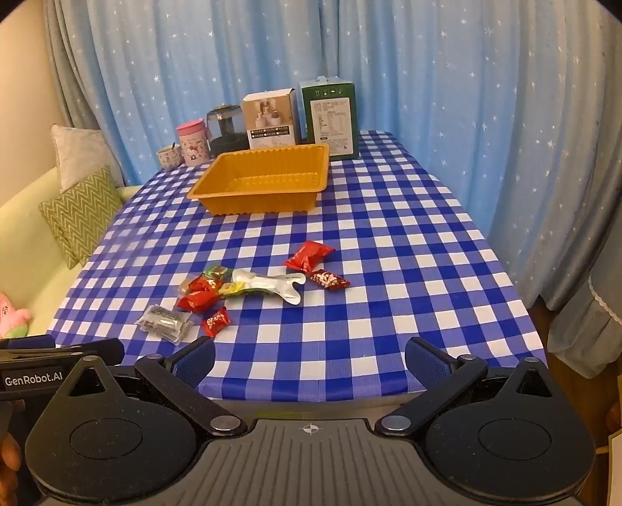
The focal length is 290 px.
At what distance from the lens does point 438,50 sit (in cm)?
66.1

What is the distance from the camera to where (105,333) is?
14.27 inches

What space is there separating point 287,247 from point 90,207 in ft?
3.935

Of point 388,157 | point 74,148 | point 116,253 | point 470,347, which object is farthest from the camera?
point 74,148

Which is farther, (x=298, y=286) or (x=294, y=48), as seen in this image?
(x=294, y=48)

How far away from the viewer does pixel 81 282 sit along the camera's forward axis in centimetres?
46.2

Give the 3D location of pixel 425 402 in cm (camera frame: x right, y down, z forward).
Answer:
(2.8, 3.3, 6.3)

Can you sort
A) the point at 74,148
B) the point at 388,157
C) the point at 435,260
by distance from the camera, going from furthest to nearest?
the point at 74,148 → the point at 388,157 → the point at 435,260

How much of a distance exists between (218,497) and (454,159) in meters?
1.114

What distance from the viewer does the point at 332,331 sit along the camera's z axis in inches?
13.38

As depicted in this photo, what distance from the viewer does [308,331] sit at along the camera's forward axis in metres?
0.344

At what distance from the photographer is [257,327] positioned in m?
0.355

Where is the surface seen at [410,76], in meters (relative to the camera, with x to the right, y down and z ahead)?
(0.328, -0.632, 0.762)

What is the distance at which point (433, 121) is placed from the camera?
0.847m

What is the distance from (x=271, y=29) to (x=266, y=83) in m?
0.222

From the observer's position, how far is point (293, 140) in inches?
29.17

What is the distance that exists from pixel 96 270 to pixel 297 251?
430mm

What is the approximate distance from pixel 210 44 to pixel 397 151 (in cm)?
79.8

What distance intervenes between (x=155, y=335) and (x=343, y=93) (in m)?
0.626

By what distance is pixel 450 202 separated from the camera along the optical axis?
521 millimetres

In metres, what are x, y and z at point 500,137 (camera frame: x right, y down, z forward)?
(0.687, -0.476, 0.810)

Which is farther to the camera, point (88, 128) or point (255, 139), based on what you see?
point (88, 128)

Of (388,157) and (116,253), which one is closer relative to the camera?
(116,253)
